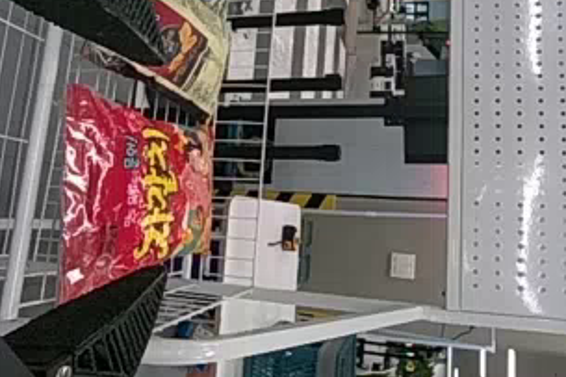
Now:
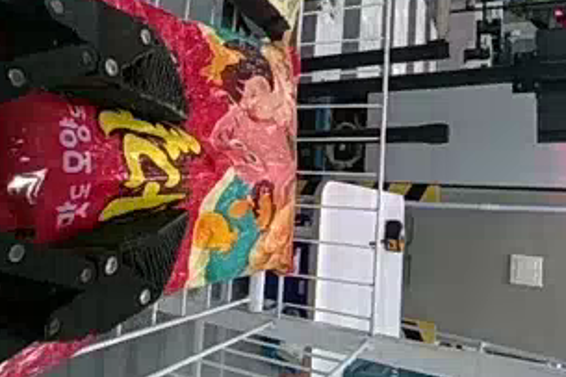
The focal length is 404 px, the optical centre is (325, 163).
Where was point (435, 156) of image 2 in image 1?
[330, 171]
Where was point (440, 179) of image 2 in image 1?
[335, 189]
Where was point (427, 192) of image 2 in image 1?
[325, 200]
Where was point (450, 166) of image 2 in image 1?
[343, 179]
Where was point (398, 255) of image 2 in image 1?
[293, 254]
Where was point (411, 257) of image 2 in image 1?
[309, 256]
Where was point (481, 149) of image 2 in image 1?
[370, 165]
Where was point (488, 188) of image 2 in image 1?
[375, 198]
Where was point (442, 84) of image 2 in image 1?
[332, 115]
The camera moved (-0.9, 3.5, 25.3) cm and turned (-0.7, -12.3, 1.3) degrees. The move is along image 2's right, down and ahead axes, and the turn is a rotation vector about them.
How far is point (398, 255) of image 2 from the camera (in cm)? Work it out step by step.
In image 1: (293, 254)
Lens distortion: small
With the camera's turn undone = (293, 254) rotated by (0.7, 12.3, -1.3) degrees = (382, 249)
Shift in x = 382 − 398 = -16 px
Pixels from centre = 382 − 325 = 57 px
Depth = (focal length × move right − pixels from centre × move ahead) / shift = (404 × (-0.9) − 57 × 25.3) / (-16) = (-363.6 − 1442.1) / (-16) = -1805.7 / (-16) = 112.9 cm
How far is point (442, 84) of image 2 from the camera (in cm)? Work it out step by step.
In image 1: (332, 115)
Lens distortion: small
With the camera's turn undone = (332, 115) rotated by (0.7, 12.3, -1.3) degrees = (419, 107)
Shift in x = 419 − 442 = -23 px
Pixels from centre = 419 − 325 = 94 px
Depth = (focal length × move right − pixels from centre × move ahead) / shift = (404 × (-0.9) − 94 × 25.3) / (-23) = (-363.6 − 2378.2) / (-23) = -2741.8 / (-23) = 119.2 cm
